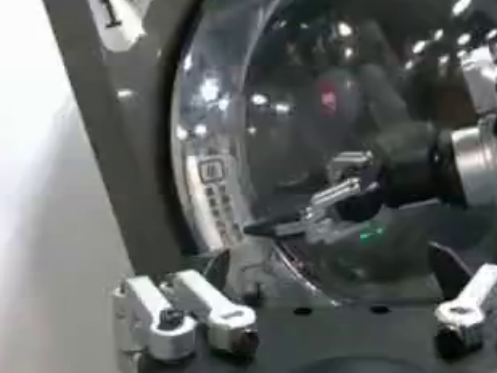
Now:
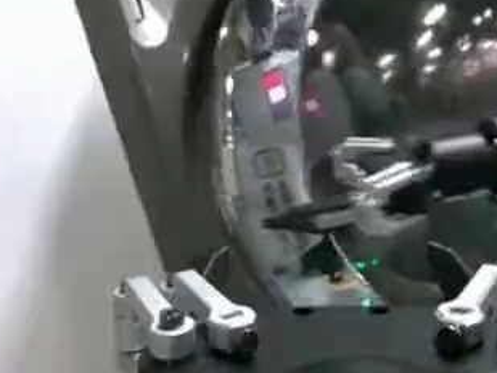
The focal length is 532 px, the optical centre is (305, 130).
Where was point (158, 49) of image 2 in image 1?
[129, 54]
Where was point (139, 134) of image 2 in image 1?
[109, 139]
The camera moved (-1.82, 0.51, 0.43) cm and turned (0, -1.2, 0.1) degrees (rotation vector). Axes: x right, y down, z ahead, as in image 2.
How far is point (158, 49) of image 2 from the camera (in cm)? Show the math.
In image 1: (129, 54)
Lens distortion: small
With the camera's turn undone = (129, 54) rotated by (0, 1.2, -0.1) degrees = (141, 55)
Shift in x = 141 - 158 = -17 px
Pixels from centre = 141 - 305 = -164 px
Depth = (focal length * move right - pixels from centre * move ahead) / shift = (532 * (-1.82) - (-164) * 0.43) / (-17) = (-968.24 - (-70.52)) / (-17) = -897.72 / (-17) = 52.8 cm
